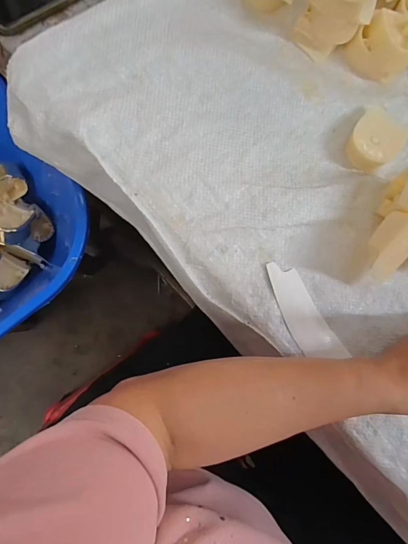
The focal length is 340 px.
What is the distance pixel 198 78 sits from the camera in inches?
13.22

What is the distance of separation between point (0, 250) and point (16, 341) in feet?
1.923

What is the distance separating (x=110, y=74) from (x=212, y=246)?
7.35 inches

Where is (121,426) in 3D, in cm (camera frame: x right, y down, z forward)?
(-4.4, 8.4, 18.6)

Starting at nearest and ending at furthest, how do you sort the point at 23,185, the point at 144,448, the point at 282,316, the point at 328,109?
1. the point at 144,448
2. the point at 282,316
3. the point at 328,109
4. the point at 23,185

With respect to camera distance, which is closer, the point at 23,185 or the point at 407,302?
the point at 407,302

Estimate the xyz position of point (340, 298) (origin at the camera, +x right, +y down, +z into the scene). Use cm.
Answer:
(13.0, 2.5, 32.6)

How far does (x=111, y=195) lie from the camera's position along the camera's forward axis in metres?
0.358

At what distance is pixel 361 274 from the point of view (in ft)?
1.072

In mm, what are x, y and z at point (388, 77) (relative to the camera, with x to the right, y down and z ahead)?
(195, -206, 363)

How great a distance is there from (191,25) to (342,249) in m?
0.265

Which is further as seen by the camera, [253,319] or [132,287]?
[132,287]

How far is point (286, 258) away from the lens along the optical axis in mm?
324

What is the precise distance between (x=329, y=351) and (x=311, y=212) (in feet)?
0.428

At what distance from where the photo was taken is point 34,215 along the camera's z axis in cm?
46.6

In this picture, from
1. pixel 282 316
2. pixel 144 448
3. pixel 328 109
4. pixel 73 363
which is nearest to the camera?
pixel 144 448

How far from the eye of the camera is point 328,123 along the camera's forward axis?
1.147 ft

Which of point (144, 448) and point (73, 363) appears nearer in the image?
point (144, 448)

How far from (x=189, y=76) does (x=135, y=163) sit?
0.340 feet

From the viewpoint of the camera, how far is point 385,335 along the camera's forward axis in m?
0.327

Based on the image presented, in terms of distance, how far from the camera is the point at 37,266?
0.508m

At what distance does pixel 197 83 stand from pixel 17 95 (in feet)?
0.542

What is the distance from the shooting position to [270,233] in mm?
322
